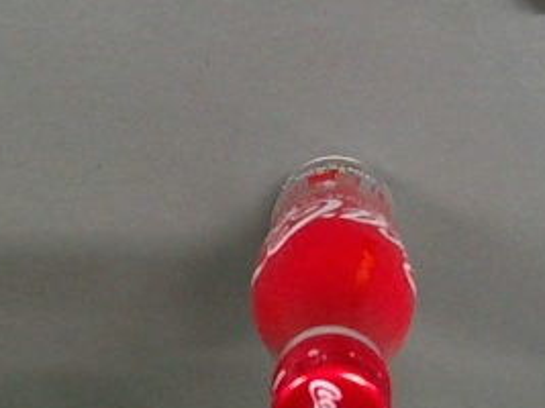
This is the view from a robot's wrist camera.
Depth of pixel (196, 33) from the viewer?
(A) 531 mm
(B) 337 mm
(B)
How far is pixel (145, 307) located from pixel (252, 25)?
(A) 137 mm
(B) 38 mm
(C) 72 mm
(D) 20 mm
(A)
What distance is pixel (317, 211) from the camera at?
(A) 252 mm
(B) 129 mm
(A)
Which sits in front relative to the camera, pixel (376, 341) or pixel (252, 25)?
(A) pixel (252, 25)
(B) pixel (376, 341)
(B)
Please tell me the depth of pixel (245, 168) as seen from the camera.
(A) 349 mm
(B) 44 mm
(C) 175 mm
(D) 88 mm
(A)
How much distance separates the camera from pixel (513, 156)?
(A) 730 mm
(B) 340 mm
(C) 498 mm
(B)
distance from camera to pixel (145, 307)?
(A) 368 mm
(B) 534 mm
(A)
